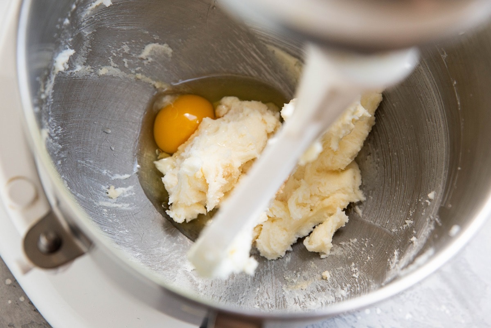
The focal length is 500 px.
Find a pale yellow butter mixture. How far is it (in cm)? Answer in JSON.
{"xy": [296, 194], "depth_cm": 27.6}
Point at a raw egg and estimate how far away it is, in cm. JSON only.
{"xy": [180, 121], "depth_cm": 29.8}
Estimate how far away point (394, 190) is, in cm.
26.4
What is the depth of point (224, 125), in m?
0.29
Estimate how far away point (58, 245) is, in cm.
21.0
